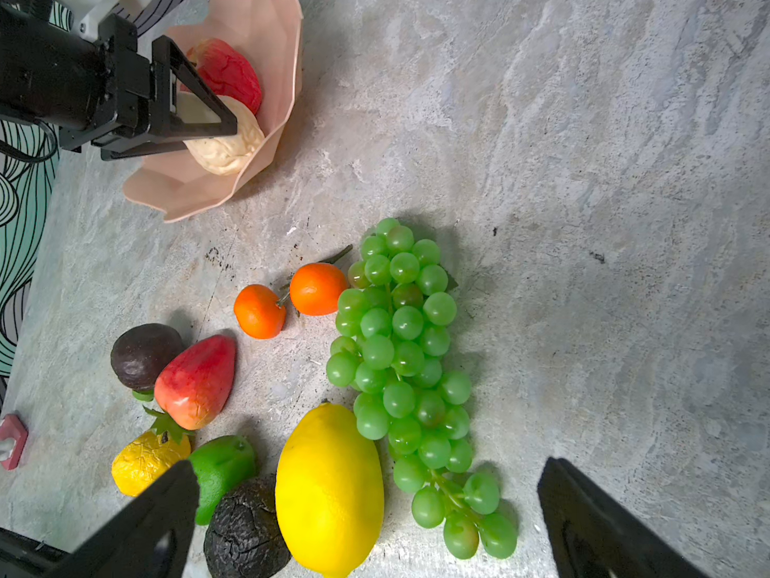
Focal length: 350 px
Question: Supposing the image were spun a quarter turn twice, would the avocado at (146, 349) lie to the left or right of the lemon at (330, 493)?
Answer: right

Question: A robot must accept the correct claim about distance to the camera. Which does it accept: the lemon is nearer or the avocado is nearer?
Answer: the lemon is nearer

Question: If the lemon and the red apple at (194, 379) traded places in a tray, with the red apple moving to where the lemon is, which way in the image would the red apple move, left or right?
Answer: right

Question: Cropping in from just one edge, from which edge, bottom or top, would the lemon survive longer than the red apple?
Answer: top

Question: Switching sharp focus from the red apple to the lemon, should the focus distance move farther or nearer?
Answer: nearer

